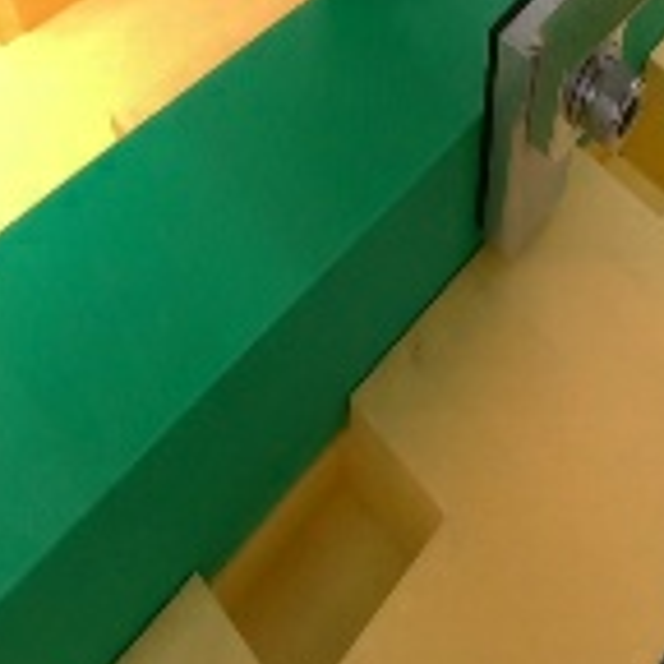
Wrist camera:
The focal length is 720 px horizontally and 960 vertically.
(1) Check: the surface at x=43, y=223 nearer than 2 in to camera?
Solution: no
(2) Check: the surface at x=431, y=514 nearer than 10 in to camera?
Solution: yes
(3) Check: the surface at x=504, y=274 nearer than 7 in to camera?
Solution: yes
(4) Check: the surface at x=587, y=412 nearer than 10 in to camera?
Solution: yes
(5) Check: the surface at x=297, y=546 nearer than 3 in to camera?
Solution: no
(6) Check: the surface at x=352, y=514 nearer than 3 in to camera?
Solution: no
